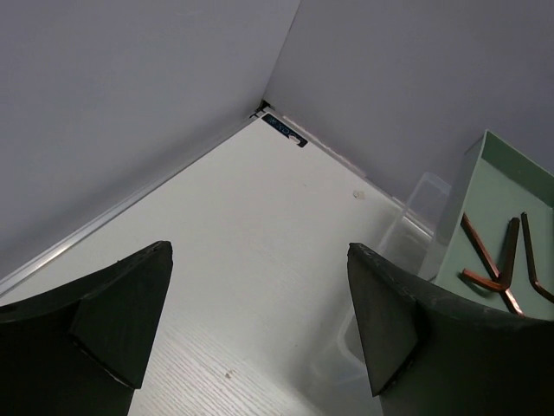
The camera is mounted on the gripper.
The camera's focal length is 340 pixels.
(1) Estimate the true distance between the spot at (70, 152) and the hex keys near (507, 261).
Solution: Approx. 517 millimetres.
(2) Has the spot at (385, 356) got more than 60 millimetres of space between it and the camera? (yes/no)
Solution: Yes.
(3) Depth reading at the spot at (302, 216)?
Solution: Approx. 603 millimetres.
(4) Work out how far the hex keys near (507, 261) is from the camera's viewpoint.
Solution: Approx. 388 millimetres.
(5) How far does the spot at (142, 118) lie from the point of view of this shot?
Solution: Approx. 457 millimetres.
(6) How far away does the spot at (429, 209) sit from the point where this was shot?
Solution: Approx. 711 millimetres.
